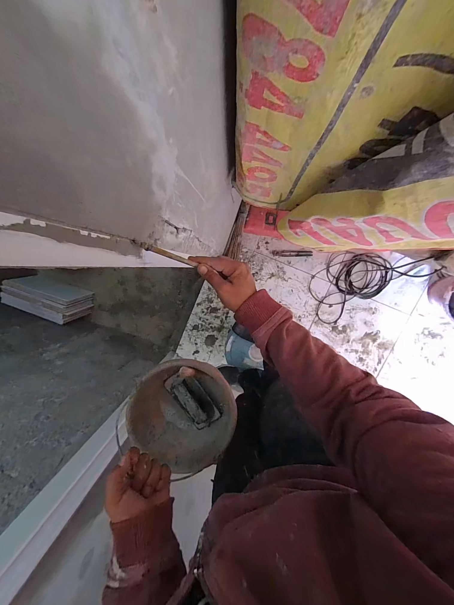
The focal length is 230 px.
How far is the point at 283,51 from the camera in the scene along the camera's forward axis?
0.27 metres

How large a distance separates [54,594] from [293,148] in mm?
961

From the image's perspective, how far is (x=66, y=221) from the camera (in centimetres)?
19.0

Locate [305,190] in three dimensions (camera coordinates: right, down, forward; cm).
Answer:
(18.7, -26.5, 55.1)

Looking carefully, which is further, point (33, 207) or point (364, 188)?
point (364, 188)

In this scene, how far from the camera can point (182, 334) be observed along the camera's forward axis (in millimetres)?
1493

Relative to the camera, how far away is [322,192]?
0.50 m

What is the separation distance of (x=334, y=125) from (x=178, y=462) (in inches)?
27.32

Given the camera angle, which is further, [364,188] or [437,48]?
[364,188]

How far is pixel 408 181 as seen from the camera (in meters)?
0.35

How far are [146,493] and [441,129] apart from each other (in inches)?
23.85

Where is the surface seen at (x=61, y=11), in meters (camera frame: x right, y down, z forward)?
(-0.092, -0.161, 0.129)

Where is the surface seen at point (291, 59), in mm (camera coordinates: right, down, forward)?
(77, -290, 278)

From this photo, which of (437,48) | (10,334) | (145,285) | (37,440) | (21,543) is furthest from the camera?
(145,285)

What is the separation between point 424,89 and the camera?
0.28m

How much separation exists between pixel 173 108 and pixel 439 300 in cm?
157.0

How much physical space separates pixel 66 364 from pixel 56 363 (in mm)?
41

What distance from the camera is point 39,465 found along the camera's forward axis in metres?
0.65

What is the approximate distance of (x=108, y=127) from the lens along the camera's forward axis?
19.1 cm

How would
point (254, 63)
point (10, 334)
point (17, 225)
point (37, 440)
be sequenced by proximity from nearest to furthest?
point (17, 225)
point (254, 63)
point (37, 440)
point (10, 334)

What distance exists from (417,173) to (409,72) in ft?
0.40

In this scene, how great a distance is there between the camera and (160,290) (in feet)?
5.20

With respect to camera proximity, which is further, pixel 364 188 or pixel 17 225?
pixel 364 188
